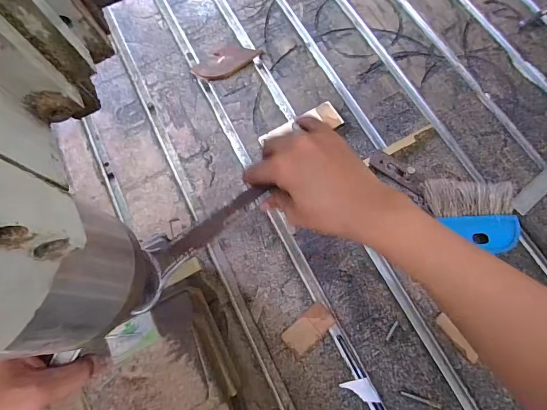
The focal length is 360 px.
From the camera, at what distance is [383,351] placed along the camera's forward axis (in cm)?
47.5

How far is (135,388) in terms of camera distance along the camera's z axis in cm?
40.2

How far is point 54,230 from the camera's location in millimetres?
161

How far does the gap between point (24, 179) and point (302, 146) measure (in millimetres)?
190

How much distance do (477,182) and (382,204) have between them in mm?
317

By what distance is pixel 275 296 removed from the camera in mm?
512

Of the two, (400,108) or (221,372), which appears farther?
(400,108)

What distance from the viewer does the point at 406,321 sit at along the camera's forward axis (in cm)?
48.5

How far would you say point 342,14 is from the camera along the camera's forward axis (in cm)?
64.3

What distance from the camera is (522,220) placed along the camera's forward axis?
1.642ft

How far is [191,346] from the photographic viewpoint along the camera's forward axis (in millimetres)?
407

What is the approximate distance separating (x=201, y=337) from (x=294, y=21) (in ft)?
1.793

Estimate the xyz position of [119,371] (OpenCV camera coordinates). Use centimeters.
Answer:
(-15.7, 17.2, 41.0)

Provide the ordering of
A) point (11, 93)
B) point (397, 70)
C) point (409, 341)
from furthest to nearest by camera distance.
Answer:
point (397, 70) → point (409, 341) → point (11, 93)

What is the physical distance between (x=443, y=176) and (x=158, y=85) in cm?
49.5

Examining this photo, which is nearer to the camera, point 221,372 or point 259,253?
point 221,372

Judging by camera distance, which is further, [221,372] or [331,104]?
[331,104]

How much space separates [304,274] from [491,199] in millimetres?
291

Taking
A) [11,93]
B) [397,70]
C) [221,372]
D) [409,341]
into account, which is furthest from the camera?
[397,70]

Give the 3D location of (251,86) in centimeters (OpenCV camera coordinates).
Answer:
(-3.6, -20.4, 61.9)

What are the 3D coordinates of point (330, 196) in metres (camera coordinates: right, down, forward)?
(0.046, -0.007, 0.286)

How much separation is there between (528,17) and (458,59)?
0.505ft

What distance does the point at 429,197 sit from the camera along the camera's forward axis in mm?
496
